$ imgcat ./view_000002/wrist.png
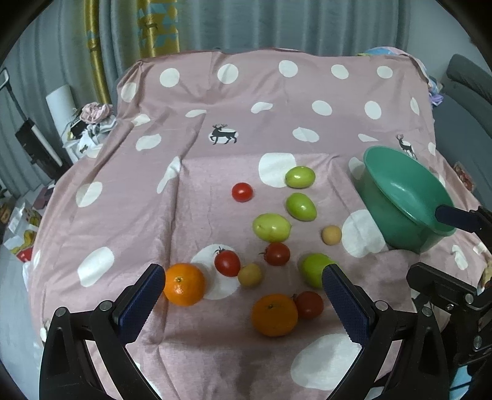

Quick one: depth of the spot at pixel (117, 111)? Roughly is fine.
about 483 millimetres

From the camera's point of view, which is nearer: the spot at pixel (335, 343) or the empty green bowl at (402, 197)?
the spot at pixel (335, 343)

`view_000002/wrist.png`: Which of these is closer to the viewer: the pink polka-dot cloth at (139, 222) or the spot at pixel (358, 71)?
the pink polka-dot cloth at (139, 222)

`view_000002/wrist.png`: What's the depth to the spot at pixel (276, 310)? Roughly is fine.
about 148 millimetres

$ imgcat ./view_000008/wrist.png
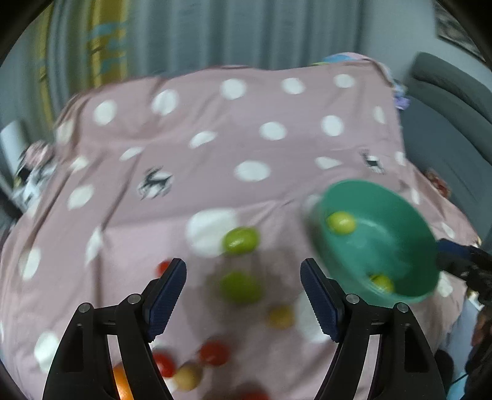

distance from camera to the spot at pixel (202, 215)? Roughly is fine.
about 253 millimetres

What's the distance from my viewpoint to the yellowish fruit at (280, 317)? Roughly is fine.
about 175 millimetres

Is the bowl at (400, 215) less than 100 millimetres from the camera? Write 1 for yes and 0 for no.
0

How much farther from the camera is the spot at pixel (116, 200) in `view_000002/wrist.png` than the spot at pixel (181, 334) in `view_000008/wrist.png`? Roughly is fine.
118 millimetres

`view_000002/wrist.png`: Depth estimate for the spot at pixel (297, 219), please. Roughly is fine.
about 262 millimetres

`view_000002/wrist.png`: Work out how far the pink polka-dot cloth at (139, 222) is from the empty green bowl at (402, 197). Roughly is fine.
about 487 millimetres

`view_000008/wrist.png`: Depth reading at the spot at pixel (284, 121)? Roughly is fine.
about 514 millimetres

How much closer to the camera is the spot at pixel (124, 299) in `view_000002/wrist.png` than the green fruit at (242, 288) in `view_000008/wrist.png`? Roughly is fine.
122 millimetres

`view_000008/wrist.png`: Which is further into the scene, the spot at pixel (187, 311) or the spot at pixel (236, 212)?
the spot at pixel (236, 212)

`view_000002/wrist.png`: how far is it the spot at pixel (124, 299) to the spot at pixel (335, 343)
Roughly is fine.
about 170 millimetres

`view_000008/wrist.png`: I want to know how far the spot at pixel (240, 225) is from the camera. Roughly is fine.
about 266 millimetres

